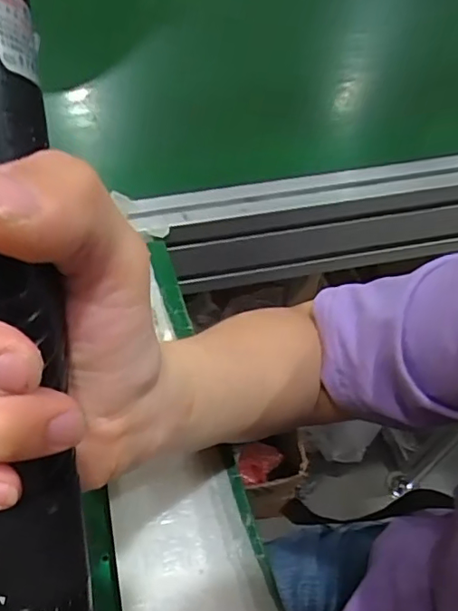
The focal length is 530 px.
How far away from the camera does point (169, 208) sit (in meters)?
0.476

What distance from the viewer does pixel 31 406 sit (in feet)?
0.389

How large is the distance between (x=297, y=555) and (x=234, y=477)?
20.4 cm

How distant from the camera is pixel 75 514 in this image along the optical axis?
0.454 ft

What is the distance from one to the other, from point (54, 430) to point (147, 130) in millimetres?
1070

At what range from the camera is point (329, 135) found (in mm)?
1168

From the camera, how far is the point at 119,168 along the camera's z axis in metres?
1.225

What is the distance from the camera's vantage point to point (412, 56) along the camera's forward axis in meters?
1.081

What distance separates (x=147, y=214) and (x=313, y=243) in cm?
15.7

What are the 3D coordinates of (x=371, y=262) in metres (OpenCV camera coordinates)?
(0.132, -0.034, 0.566)

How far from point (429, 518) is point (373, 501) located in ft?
2.510

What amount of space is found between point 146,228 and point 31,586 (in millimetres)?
353

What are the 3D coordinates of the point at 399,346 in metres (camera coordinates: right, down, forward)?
(0.088, 0.025, 0.303)

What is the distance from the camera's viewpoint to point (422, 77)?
1124 millimetres

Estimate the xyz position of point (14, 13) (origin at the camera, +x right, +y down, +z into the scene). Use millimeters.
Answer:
(-48, -61, 129)

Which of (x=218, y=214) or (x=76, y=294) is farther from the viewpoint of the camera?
(x=218, y=214)

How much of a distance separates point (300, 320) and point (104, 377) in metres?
0.219

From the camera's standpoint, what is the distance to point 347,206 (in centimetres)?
51.0

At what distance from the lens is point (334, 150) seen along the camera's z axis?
1.200 metres
